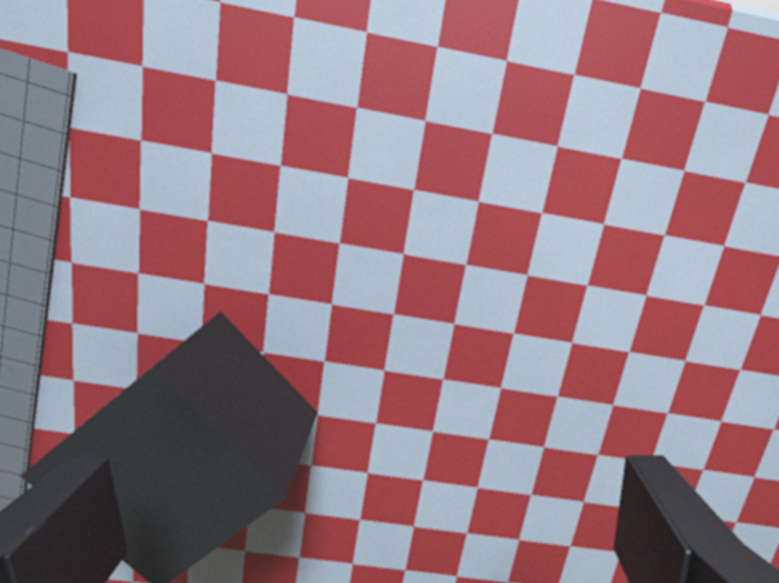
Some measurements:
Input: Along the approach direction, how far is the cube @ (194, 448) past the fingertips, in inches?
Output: approximately 0.8 in
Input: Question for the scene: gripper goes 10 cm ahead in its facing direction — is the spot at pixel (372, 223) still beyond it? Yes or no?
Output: no
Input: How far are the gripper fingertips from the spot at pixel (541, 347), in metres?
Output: approximately 0.076 m
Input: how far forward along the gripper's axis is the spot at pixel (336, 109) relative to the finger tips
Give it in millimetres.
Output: approximately 62 mm
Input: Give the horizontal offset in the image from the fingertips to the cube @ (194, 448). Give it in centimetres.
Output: left: 4.0 cm
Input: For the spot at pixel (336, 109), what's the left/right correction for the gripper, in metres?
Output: left: 0.012 m
